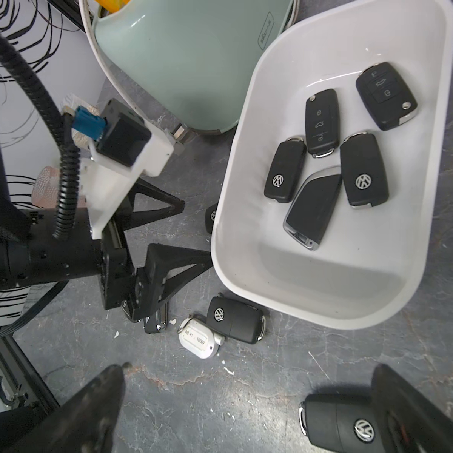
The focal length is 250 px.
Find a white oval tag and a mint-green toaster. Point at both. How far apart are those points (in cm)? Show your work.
White oval tag: at (199, 342), depth ≈ 27.6 cm
Mint-green toaster: at (183, 59), depth ≈ 24.9 cm
Offset in the image plane ≈ 27.2 cm
Depth offset = 27.6 - 24.9 = 2.7 cm
Total distance = sqrt(offset in the image plane^2 + depth offset^2) = sqrt(27.2^2 + 2.7^2) = 27.3 cm
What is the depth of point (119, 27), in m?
0.23
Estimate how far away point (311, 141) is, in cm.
25.9
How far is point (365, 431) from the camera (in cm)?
17.8
